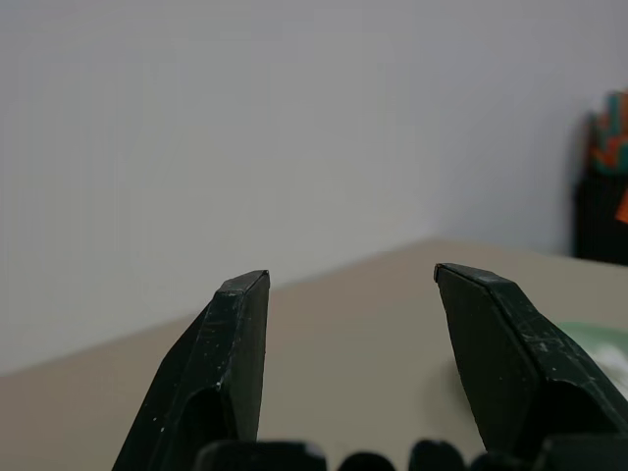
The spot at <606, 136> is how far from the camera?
Roughly 41.8 inches.
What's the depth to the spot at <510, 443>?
Roughly 2.6 inches.
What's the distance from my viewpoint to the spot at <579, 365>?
Roughly 2.4 inches.
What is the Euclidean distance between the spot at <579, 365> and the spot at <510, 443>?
Roughly 0.7 inches.
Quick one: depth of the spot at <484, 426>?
Roughly 3.0 inches.
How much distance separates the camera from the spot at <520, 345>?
Roughly 2.6 inches.
